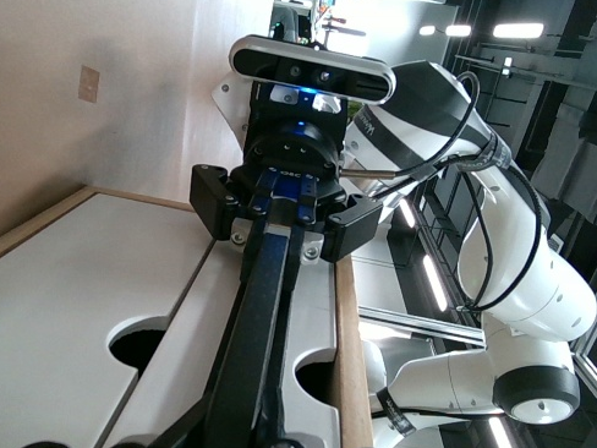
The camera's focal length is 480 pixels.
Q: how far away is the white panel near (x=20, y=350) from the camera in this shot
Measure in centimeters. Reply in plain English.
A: The estimated depth of the white panel near (x=20, y=350) from the camera is 18.9 centimetres.
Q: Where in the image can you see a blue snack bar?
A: I can't find the blue snack bar in this picture.
